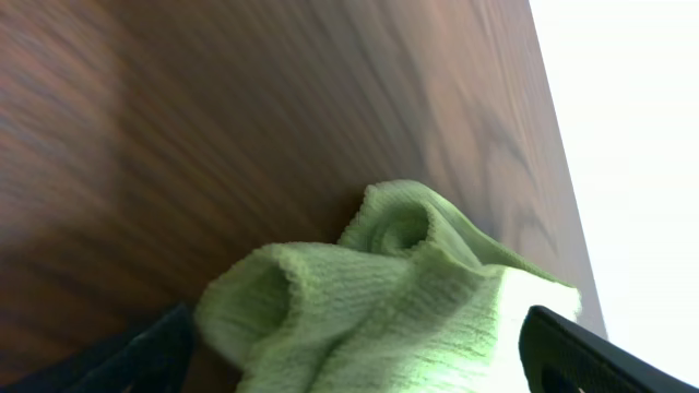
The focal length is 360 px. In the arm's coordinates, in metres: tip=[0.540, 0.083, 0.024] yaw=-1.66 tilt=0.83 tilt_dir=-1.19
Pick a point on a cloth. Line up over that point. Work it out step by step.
Cloth: at (387, 311)
Spot straight below the gripper: (342, 319)
Error right in the picture ≈ 0.014 m
Error up in the picture ≈ -0.002 m
Picture right, in the arm's axes = (cos(yaw), sin(yaw)) = (cos(-1.66), sin(-1.66)) = (-0.089, -0.996)
Picture up, in the arm's axes = (-sin(yaw), cos(yaw)) = (0.996, -0.089)
Move = error right * picture right + error up * picture up = 0.014 * (-0.089, -0.996) + (-0.002) * (0.996, -0.089) = (-0.003, -0.014) m
Goal = tip + move = (0.540, 0.083) + (-0.003, -0.014) = (0.537, 0.069) m
Distance to move = sqrt((-0.003)^2 + (-0.014)^2) = 0.014 m
Lined up to begin with (within 0.02 m)? 0.014 < 0.02, so yes
